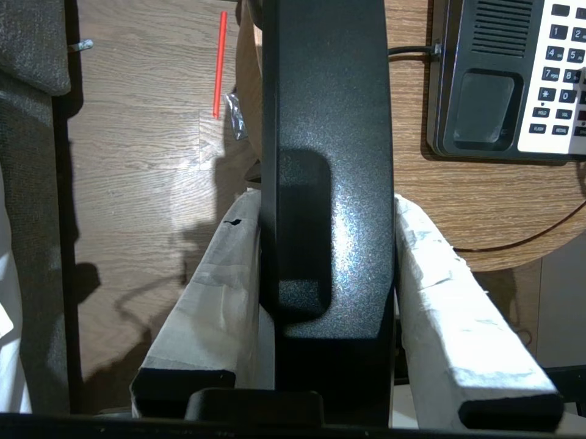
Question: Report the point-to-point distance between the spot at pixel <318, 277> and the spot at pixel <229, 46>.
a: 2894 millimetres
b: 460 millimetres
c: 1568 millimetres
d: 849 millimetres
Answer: d

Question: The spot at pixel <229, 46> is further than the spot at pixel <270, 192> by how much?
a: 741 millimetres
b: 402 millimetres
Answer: a

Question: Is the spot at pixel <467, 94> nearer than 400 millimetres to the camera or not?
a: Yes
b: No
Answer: a

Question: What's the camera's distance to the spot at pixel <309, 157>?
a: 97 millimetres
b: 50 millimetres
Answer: a

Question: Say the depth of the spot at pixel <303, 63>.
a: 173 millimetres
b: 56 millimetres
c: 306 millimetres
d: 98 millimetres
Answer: d

